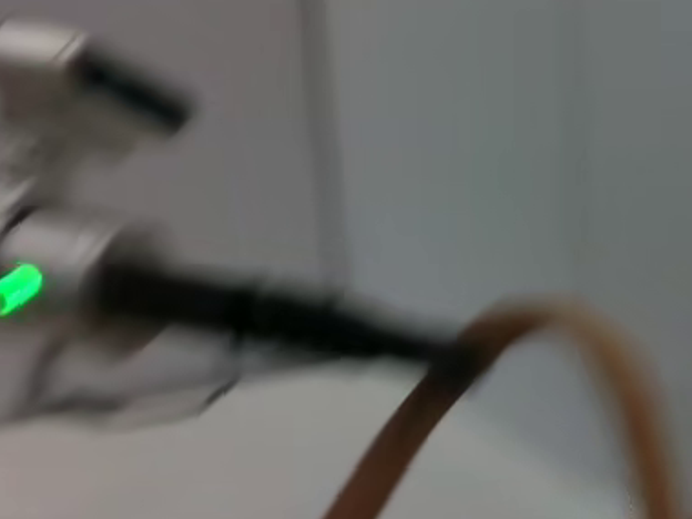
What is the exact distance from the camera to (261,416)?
0.91 meters

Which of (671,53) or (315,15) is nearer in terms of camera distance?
(671,53)

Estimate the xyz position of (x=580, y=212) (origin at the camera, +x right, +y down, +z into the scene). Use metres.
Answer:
(0.144, -0.029, 0.669)

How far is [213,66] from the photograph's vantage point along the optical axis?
923mm

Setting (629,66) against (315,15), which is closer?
(629,66)

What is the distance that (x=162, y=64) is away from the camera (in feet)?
2.98

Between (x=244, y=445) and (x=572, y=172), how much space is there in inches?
13.32

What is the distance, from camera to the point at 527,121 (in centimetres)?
70.4

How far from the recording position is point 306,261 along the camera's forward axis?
0.98 meters

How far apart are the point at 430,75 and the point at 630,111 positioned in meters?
0.22

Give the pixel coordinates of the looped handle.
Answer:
(594,345)

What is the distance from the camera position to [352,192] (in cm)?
95.5

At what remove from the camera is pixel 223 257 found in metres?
0.95

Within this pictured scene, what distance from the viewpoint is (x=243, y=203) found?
951 mm

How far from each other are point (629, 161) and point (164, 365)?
51.1cm

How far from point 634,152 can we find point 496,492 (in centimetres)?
23.9

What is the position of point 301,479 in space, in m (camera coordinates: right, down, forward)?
(-0.030, 0.151, 0.765)
